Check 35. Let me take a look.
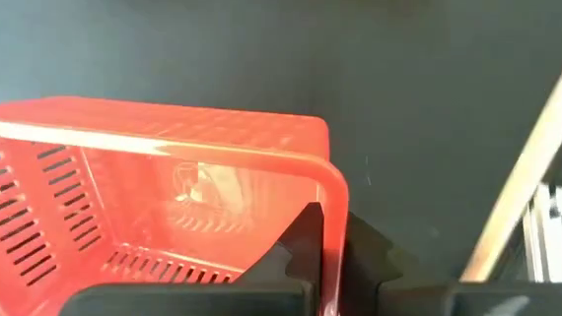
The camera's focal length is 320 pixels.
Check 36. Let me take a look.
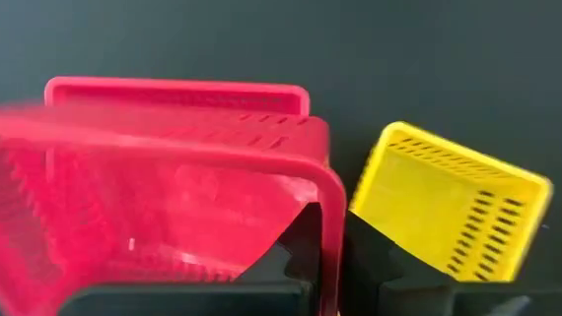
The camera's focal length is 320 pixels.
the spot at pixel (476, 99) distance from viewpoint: 249 millimeters
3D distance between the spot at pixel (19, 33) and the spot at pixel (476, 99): 361 millimeters
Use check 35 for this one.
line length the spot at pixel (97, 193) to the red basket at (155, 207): 32 millimeters
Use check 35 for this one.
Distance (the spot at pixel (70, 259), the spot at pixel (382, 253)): 165 millimeters
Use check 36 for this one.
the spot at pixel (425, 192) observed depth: 250 millimeters
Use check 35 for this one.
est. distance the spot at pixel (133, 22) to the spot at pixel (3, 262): 157 millimeters
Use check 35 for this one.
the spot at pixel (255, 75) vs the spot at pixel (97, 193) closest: the spot at pixel (97, 193)
